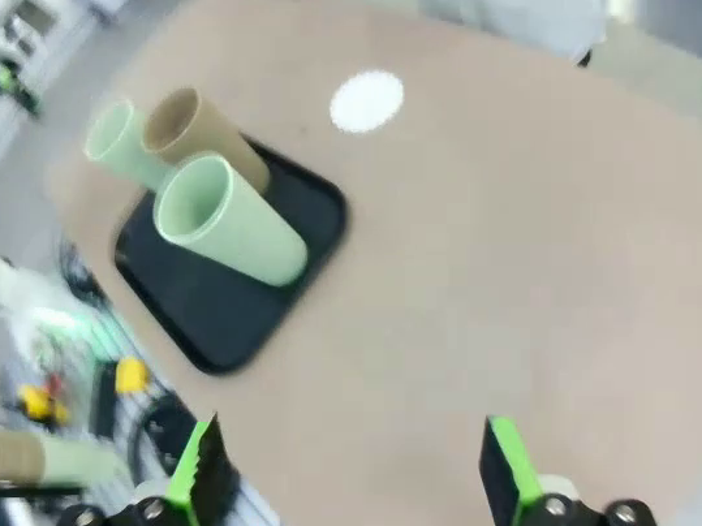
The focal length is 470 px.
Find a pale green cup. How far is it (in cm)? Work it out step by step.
Position in the image: (236, 224)
Edges: (205, 255), (262, 198)
Size in pixels = sqrt((262 - 205)^2 + (255 - 198)^2) = 81 px
Real size: about 7.3 cm
Distance from the camera = focal length * real size / size in pixels = 470 * 7.3 / 81 = 42.4 cm
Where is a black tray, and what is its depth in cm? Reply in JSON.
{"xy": [219, 313], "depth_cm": 54.5}
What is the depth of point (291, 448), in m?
0.466
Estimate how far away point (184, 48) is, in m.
0.792
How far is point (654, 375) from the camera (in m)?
0.352
